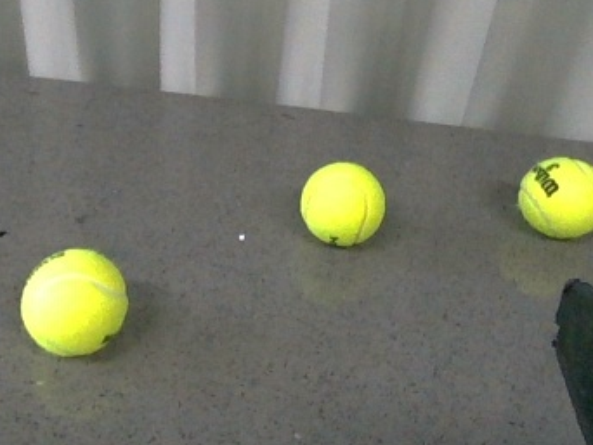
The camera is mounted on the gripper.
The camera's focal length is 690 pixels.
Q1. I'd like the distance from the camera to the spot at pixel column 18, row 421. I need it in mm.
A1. 395 millimetres

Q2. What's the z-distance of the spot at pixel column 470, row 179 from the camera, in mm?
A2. 684 millimetres

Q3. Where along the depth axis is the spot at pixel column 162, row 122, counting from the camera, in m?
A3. 0.702 metres

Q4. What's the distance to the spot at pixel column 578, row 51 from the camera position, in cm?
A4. 73.3 centimetres

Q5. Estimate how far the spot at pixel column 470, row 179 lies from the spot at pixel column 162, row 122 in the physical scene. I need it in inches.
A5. 12.2 inches

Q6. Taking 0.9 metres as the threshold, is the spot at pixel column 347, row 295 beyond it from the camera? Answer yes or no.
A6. no

